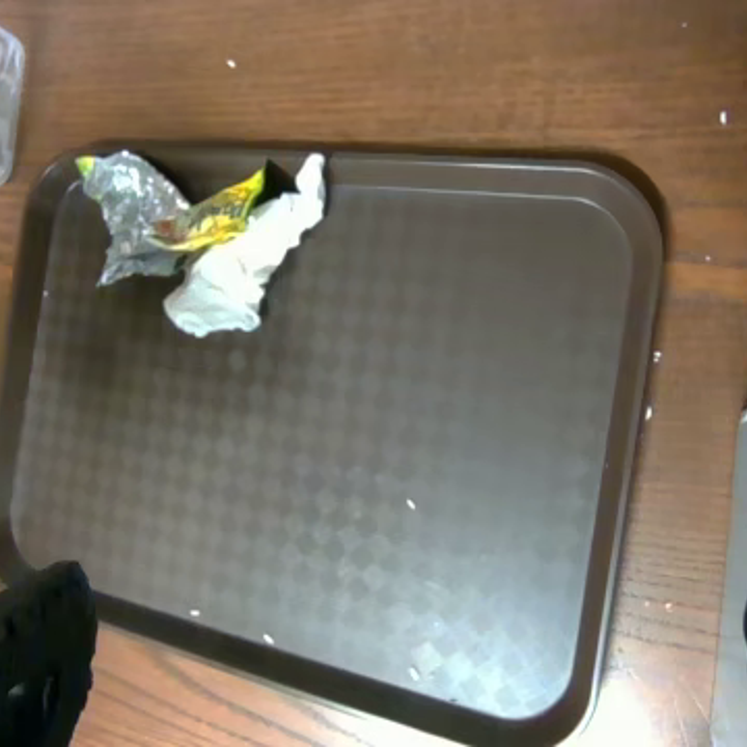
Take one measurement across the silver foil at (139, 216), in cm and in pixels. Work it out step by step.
Real span ≈ 7.7 cm
Edges: (130, 152), (148, 273)
Span in pixels = √((148 - 130)² + (273 - 152)²) = 122 px
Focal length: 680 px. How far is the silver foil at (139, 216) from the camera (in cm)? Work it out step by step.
Distance from the camera = focal length × real span / span in pixels = 680 × 7.7 / 122 = 42.9 cm
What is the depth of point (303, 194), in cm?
38.6
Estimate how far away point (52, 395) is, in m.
0.457
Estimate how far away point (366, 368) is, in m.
0.381
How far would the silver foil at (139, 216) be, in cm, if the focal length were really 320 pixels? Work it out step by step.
Distance from the camera = focal length × real span / span in pixels = 320 × 7.7 / 122 = 20.2 cm
